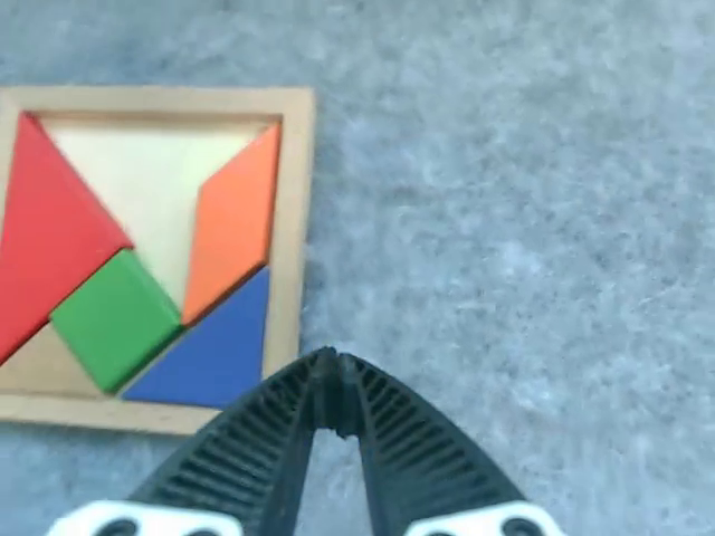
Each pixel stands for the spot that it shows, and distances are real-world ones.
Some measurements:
Straight-line distance, pixel x=670, y=25 to pixel x=91, y=458: 255 millimeters.
The camera is separated from pixel x=573, y=424 by 162 millimeters.
Pixel x=670, y=25 is at a depth of 177 millimeters.
The camera depth at pixel x=91, y=458 is 178 millimeters.
The range from the camera to pixel x=267, y=222 is 173 millimeters.
The distance between the lens and pixel x=427, y=176 is 179 millimeters.
